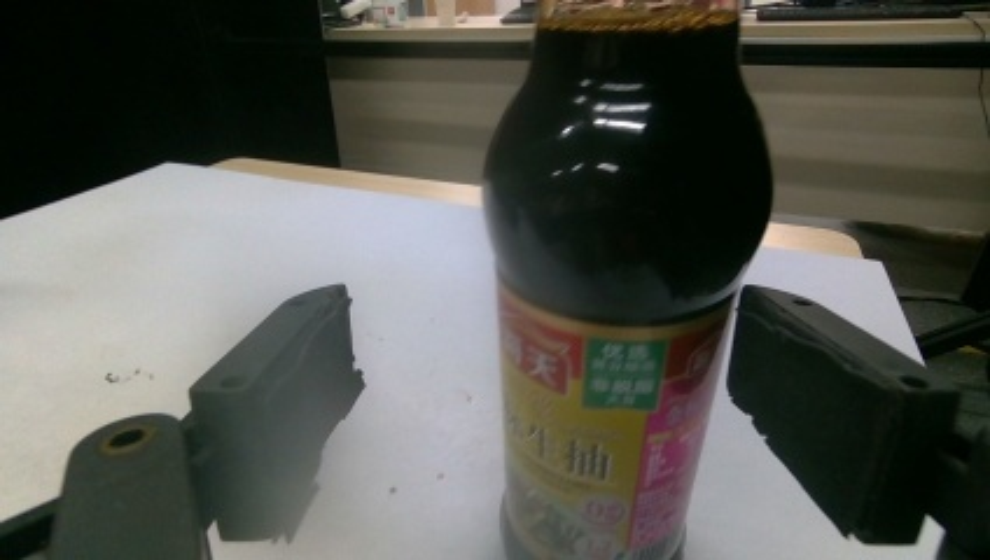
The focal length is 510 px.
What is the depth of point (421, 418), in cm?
26.4
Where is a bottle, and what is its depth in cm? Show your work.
Pixel: (626, 290)
Endpoints: (498, 280), (738, 280)
Size in the image = 738 - 498 = 240 px
Real size ≈ 4.2 cm
Depth = focal length · real size / size in the image = 510 · 4.2 / 240 = 8.9 cm
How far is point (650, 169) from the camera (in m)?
0.076
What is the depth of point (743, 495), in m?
0.217
